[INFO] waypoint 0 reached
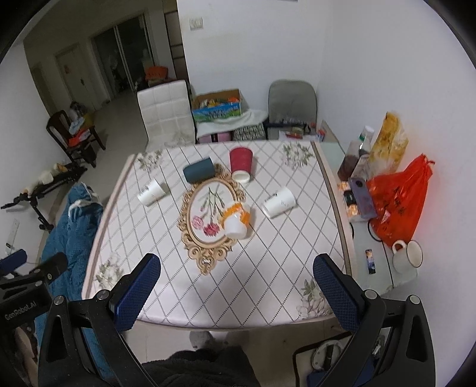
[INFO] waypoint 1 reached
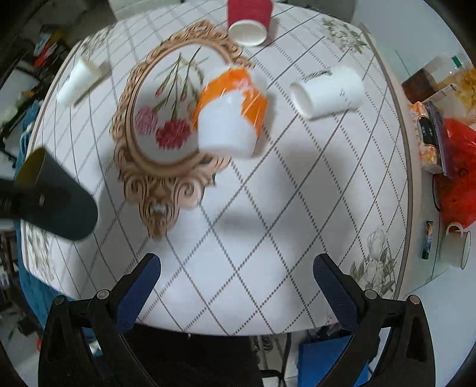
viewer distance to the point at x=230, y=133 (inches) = 6
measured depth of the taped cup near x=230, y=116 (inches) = 6
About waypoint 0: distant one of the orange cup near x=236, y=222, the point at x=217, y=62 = point at x=217, y=62
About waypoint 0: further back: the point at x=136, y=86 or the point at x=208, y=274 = point at x=136, y=86
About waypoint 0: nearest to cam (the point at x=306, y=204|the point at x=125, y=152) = point at x=306, y=204
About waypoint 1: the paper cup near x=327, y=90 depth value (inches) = 7
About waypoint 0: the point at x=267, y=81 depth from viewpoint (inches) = 45
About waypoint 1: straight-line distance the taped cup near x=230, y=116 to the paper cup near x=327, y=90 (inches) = 5
